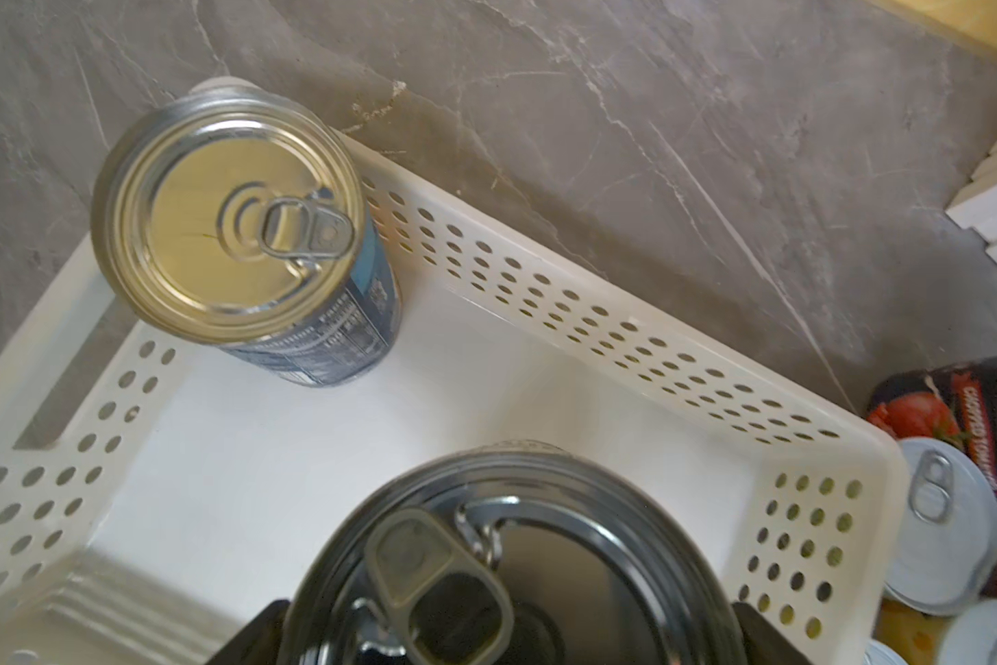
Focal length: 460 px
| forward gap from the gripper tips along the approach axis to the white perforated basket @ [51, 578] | 92 mm |
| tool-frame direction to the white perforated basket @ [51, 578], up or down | down |
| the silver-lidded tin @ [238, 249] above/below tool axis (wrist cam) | 50 mm up |
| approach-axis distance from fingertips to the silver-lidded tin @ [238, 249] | 93 mm |
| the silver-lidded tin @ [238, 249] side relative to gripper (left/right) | left |
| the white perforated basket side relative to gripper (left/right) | left |
